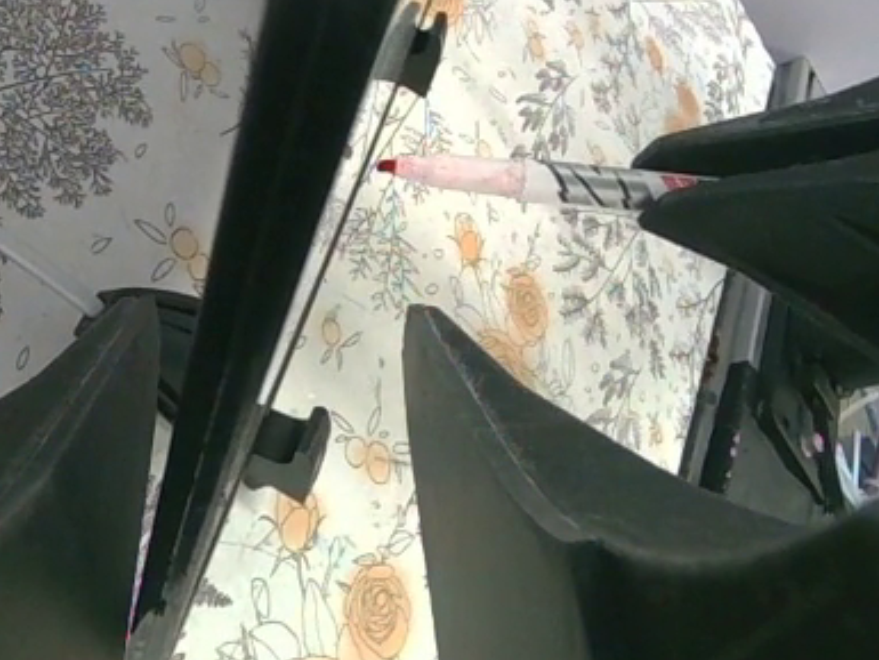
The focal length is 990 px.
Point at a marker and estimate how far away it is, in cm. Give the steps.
Position in the image: (533, 181)
Endpoints: (377, 168), (670, 193)
Size in the image = √((670 − 377)² + (193 − 168)²) = 294 px
Physical size ≈ 6.6 cm
Depth = focal length × physical size / size in the image = 990 × 6.6 / 294 = 22.2 cm
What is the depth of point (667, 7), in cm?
60.6
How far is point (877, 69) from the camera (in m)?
0.778
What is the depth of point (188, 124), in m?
0.288
